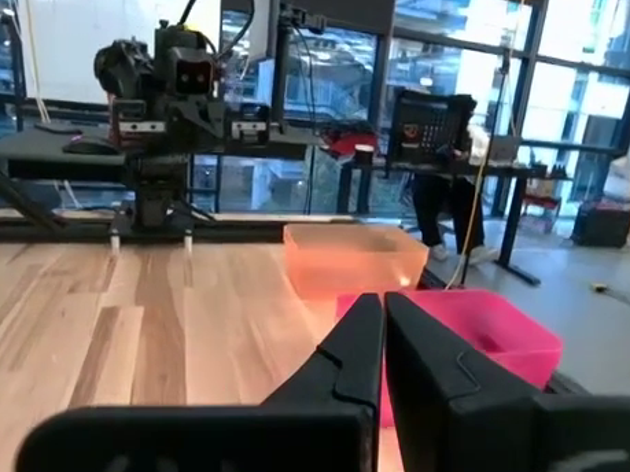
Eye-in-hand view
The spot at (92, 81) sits 2.81 m from the camera.
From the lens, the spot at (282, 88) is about 1.56 m away.
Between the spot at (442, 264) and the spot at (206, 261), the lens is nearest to the spot at (206, 261).
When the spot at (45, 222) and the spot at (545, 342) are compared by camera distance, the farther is the spot at (45, 222).
